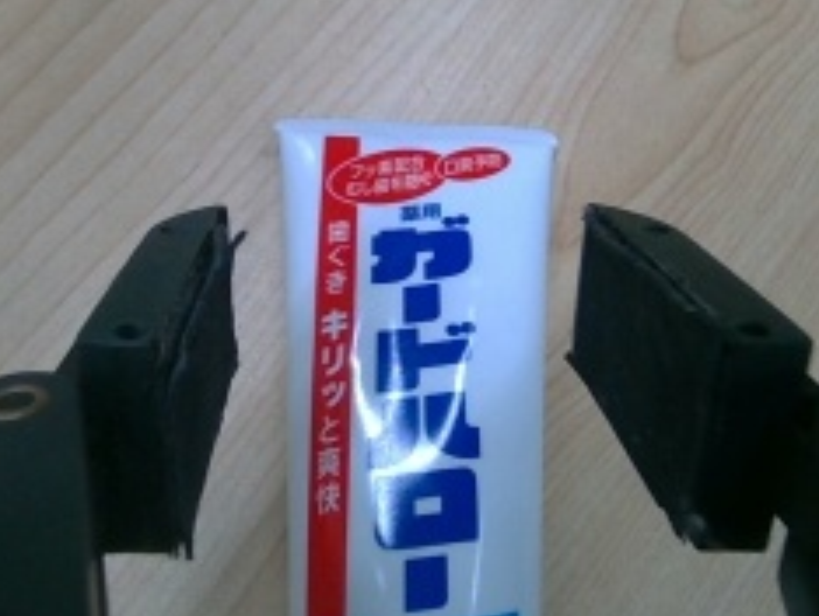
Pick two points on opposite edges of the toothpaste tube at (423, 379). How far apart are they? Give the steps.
Actual size ~ 4.7 cm
Opposite edges: (288, 379), (540, 379)
Size in the image = 540 - 288 = 252 px
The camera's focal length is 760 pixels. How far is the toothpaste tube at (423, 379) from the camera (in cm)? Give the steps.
Distance from the camera = focal length * actual size / size in the image = 760 * 4.7 / 252 = 14.2 cm
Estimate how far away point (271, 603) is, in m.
0.15
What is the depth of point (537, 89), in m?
0.18
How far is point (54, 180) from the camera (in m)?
0.17
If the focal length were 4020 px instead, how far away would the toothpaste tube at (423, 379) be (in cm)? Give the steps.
Distance from the camera = focal length * actual size / size in the image = 4020 * 4.7 / 252 = 75.0 cm
